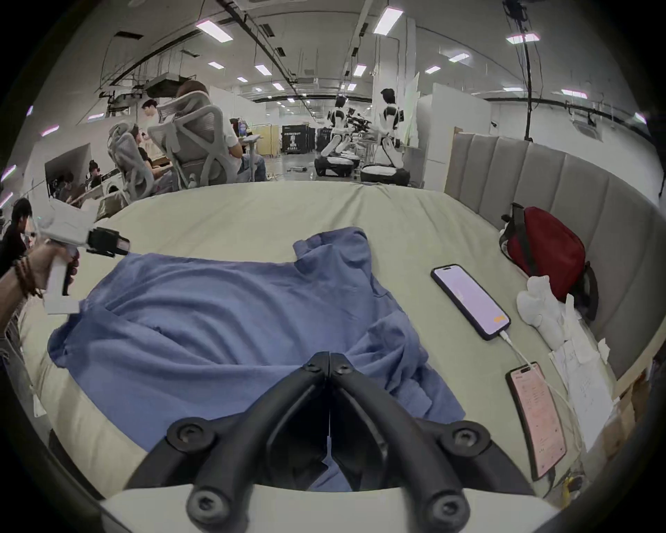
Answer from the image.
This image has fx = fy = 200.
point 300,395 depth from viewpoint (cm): 6.8
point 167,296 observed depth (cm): 23.0
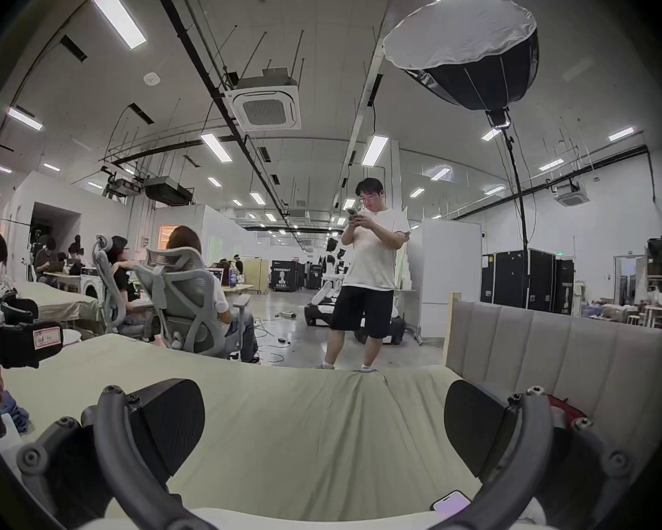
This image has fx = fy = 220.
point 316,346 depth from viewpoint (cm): 254.6
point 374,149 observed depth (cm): 384.7
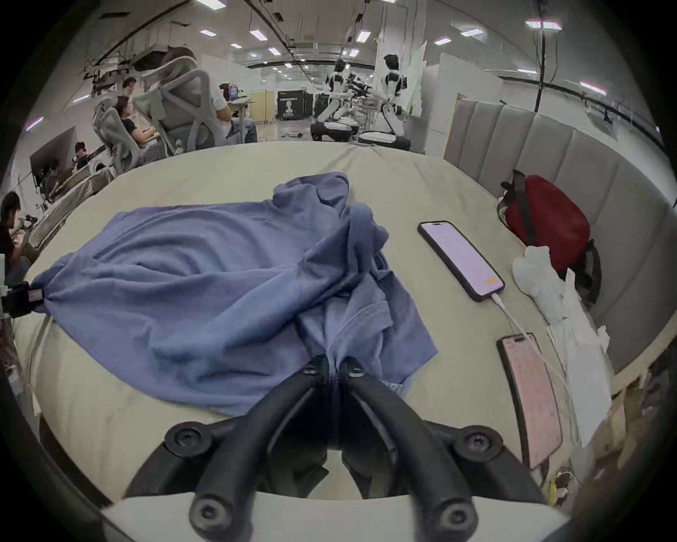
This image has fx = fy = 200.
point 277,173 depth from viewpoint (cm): 43.3
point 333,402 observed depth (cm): 8.3
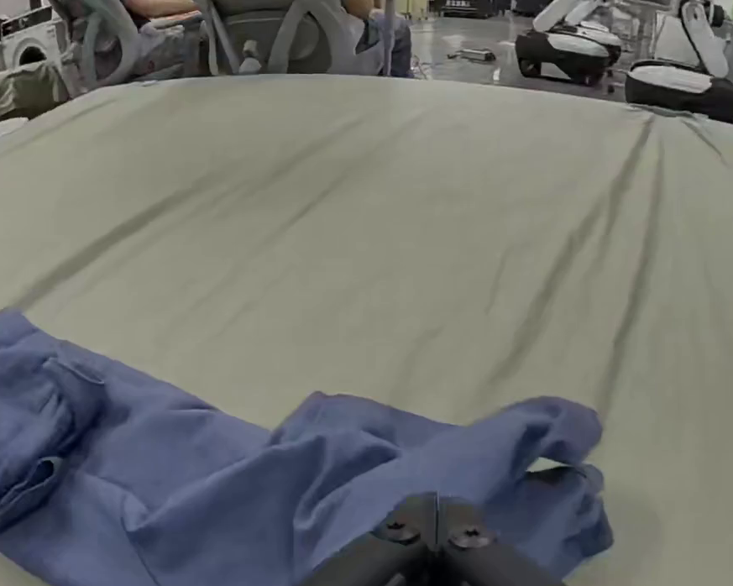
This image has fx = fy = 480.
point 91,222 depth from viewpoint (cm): 48.3
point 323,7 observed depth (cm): 106.1
